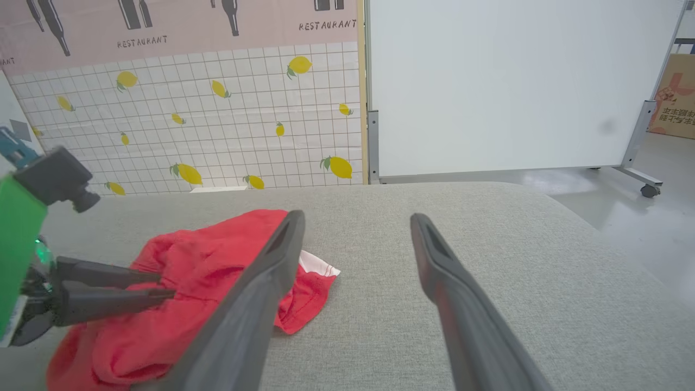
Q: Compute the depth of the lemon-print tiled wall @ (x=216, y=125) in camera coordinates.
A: About 949 millimetres
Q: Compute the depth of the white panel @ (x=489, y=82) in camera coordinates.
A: About 1012 millimetres
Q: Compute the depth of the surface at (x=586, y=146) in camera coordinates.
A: About 1119 millimetres
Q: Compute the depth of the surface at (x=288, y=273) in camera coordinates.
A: About 85 millimetres
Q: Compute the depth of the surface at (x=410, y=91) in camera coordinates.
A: About 1031 millimetres
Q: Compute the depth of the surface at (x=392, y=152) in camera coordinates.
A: About 1149 millimetres
